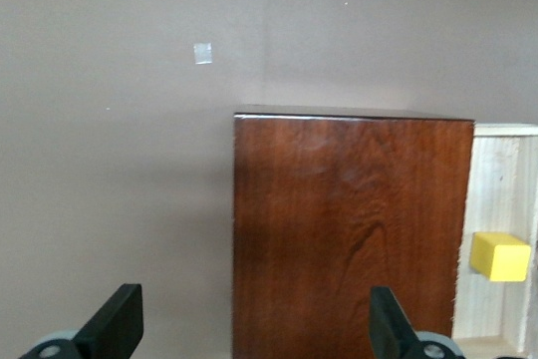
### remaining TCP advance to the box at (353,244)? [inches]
9.9

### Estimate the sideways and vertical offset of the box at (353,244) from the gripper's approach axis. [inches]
right by 3.5, down by 2.5

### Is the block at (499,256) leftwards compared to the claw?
nope

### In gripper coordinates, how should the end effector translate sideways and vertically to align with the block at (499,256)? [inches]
right by 11.3, down by 4.1

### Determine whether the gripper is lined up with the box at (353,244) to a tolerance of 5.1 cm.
nope

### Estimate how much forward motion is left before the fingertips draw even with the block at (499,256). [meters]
0.317

